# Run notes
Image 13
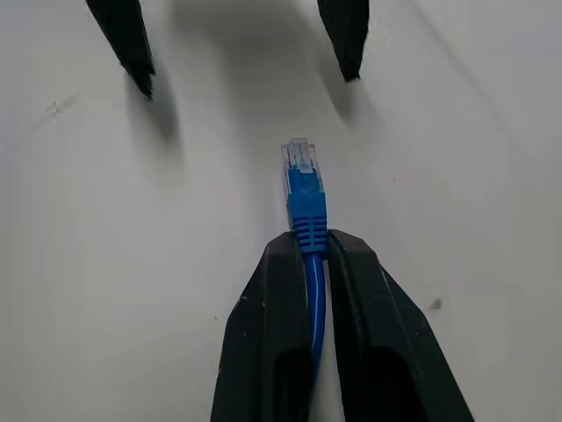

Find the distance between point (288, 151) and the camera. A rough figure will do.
13 cm
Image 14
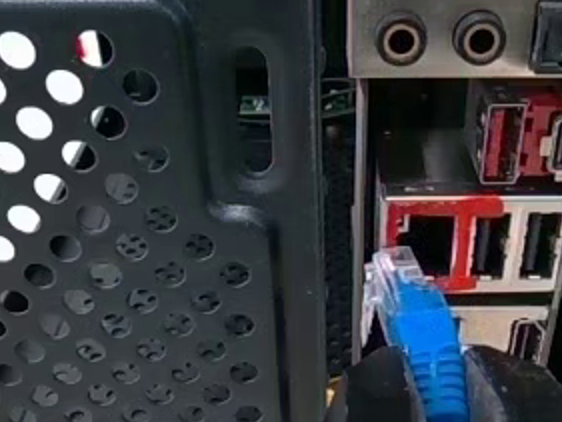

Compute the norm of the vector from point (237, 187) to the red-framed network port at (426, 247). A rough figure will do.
4 cm
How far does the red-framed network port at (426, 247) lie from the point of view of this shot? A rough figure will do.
14 cm
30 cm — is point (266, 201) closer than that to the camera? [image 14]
yes
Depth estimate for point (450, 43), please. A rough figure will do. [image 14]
12 cm
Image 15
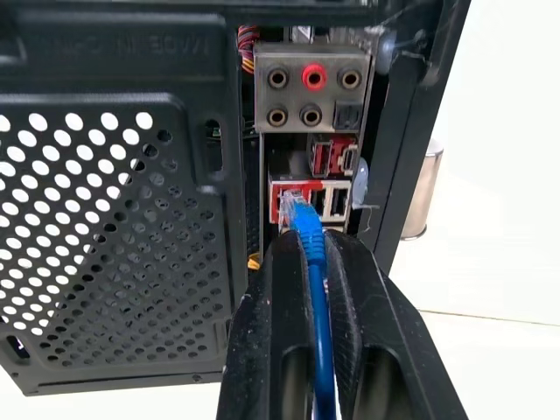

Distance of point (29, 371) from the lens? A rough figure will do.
18 cm
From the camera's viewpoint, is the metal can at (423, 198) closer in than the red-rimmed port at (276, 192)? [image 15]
no
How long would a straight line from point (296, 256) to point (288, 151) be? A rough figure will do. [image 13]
6 cm
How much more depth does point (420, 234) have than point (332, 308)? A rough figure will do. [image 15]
23 cm
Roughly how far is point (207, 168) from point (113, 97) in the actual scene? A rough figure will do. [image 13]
5 cm
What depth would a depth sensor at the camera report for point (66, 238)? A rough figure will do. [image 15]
13 cm
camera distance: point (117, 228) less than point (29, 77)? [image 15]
no
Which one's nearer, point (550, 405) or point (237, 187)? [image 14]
point (550, 405)
